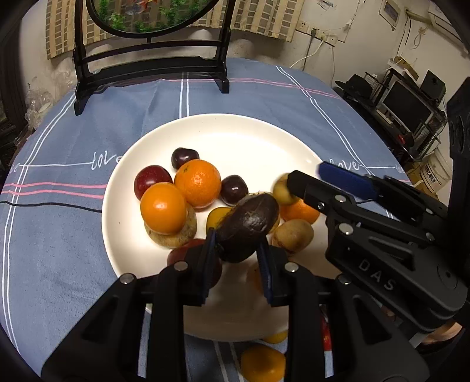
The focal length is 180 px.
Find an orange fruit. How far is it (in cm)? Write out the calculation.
Position in the image: (198, 179)
Endpoints: (185, 163), (213, 200)
Apparent span = sqrt((213 - 185)**2 + (200 - 163)**2) = 46 px
True span ~ 4.3 cm
Depth = focal length * true span / apparent span = 180 * 4.3 / 46 = 16.8 cm
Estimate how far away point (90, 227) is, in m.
0.143
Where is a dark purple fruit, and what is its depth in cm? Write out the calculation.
Position in the image: (181, 155)
Endpoints: (171, 162), (194, 150)
Apparent span = sqrt((194 - 171)**2 + (162 - 150)**2) = 26 px
True span ~ 2.8 cm
Depth = focal length * true span / apparent span = 180 * 2.8 / 26 = 19.4 cm
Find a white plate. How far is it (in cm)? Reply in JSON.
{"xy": [252, 149], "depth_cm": 23.8}
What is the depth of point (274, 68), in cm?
49.3
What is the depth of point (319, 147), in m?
0.286
